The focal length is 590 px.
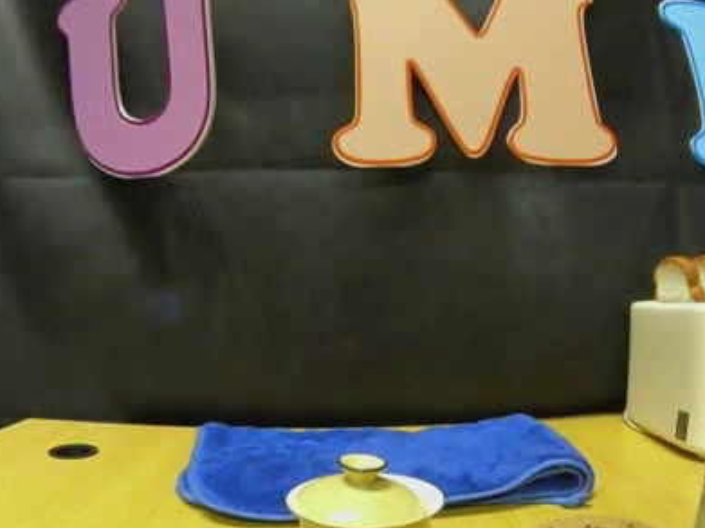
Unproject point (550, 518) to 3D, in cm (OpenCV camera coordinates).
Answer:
(14.0, 19.7, 34.7)

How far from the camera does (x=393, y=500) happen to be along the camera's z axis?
10.30 inches

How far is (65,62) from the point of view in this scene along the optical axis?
641 millimetres

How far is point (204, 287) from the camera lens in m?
0.630

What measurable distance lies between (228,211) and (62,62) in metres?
0.332

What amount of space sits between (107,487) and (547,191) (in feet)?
1.877

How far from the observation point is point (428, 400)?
0.630 metres

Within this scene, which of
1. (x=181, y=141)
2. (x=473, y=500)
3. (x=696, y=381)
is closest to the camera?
(x=473, y=500)

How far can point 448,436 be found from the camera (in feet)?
1.554

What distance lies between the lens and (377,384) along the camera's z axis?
631 mm

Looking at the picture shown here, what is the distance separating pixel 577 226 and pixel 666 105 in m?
0.237

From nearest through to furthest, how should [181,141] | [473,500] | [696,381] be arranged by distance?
[473,500] → [696,381] → [181,141]

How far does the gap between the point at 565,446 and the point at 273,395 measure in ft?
1.126

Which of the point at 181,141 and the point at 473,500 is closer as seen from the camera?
the point at 473,500

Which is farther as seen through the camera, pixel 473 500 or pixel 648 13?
pixel 648 13

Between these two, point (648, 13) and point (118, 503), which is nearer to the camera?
point (118, 503)

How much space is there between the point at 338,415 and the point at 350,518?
1.268 feet

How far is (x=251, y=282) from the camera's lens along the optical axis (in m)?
0.631

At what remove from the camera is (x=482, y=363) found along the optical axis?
630 mm

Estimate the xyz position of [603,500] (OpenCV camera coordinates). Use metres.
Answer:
(0.190, 0.196, 0.369)

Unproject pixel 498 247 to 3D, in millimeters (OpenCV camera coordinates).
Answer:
(164, -22, 633)

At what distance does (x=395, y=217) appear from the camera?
0.633 metres

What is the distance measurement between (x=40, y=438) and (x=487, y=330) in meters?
0.527
